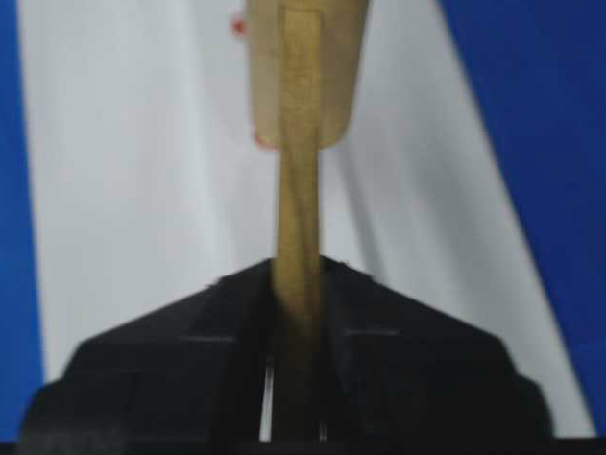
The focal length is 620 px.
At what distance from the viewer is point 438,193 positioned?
0.307m

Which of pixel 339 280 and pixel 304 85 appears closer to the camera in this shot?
pixel 339 280

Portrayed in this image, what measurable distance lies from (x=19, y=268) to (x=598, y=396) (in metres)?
0.263

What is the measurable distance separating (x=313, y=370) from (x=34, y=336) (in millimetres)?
189

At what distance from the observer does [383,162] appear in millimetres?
312

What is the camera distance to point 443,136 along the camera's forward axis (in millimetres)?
321

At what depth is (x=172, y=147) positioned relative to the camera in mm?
308

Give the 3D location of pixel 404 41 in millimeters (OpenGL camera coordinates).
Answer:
(56, 102, -345)

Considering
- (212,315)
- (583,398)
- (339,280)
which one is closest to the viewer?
(212,315)

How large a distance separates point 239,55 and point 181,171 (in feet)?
0.227

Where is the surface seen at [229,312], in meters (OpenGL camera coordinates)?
(-0.011, -0.013, -0.093)

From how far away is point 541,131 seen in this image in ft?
1.072

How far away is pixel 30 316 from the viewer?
0.270 meters

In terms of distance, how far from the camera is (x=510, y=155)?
1.049ft

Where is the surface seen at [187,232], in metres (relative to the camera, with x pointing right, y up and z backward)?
(-0.054, -0.002, -0.291)

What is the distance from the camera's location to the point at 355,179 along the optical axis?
1.008 feet

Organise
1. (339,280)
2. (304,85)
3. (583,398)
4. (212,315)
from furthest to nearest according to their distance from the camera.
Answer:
(583,398)
(304,85)
(339,280)
(212,315)

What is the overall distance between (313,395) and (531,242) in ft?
0.698

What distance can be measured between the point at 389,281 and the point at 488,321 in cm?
4.8

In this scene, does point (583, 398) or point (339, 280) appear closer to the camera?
point (339, 280)

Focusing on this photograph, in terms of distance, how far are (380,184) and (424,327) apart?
224 millimetres

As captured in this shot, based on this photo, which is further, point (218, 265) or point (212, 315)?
point (218, 265)

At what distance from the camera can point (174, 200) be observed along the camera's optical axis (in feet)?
0.974
